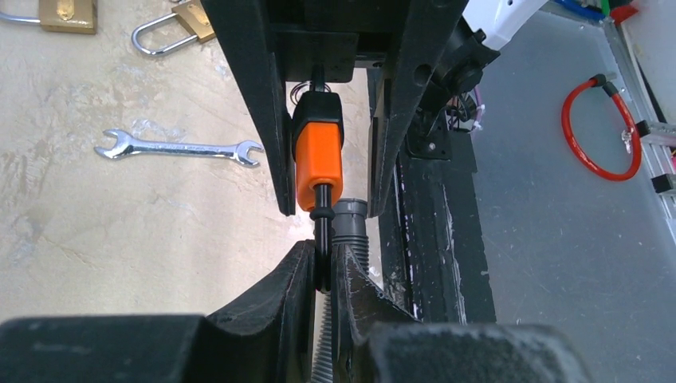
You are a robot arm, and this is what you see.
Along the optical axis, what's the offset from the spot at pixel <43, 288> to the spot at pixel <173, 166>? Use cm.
8 cm.

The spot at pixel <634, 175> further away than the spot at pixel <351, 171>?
Yes.

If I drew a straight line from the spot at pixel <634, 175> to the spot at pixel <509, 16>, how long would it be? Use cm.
46 cm.

